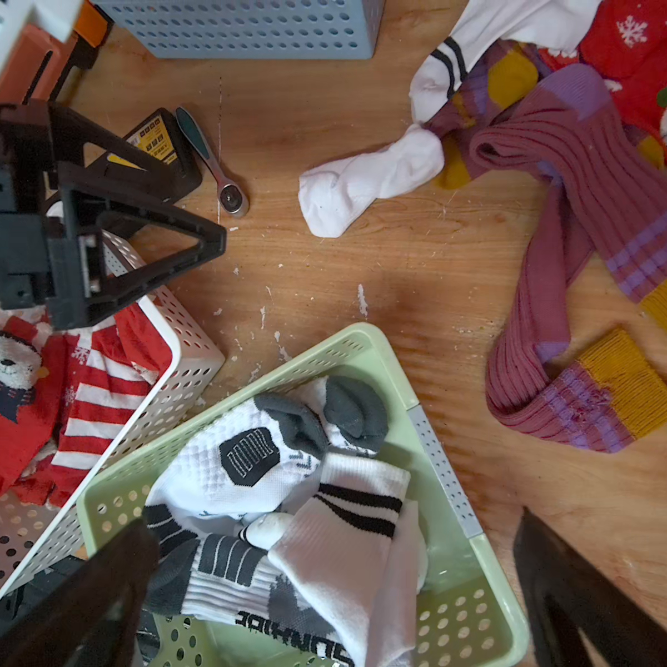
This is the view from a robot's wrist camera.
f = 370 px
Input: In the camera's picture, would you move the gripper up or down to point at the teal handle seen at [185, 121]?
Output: The gripper should go up.
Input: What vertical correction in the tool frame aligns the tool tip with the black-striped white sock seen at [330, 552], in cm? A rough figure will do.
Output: Move the gripper 15 cm down.
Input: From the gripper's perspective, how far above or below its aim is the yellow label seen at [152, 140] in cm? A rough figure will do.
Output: Go 7 cm up.
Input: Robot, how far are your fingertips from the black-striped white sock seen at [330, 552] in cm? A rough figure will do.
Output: I estimate 18 cm.
